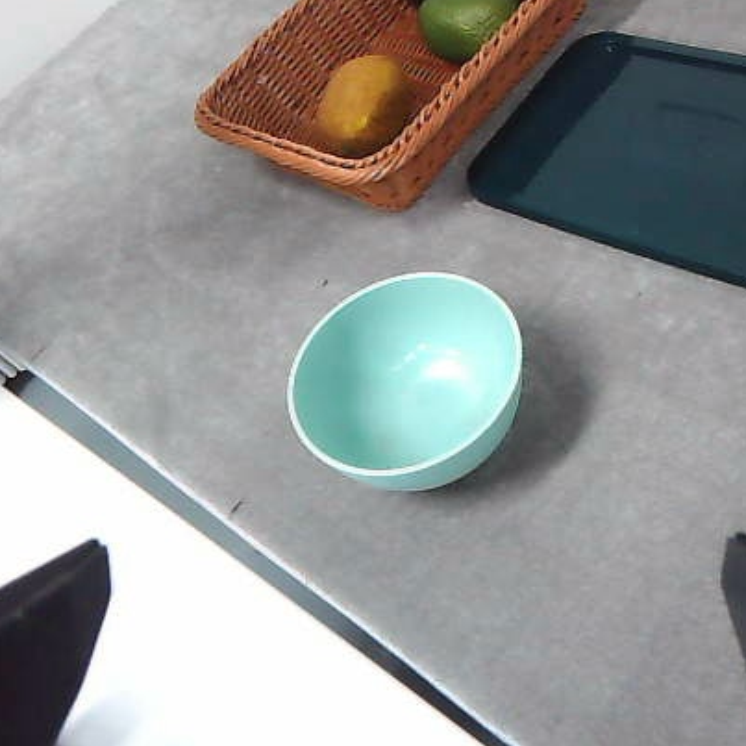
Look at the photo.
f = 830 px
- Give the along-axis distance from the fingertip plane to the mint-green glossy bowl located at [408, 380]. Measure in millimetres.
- 326 mm
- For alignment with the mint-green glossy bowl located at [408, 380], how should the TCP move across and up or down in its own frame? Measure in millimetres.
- left: 5 mm and down: 106 mm
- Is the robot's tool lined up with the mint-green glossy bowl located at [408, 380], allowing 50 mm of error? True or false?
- false
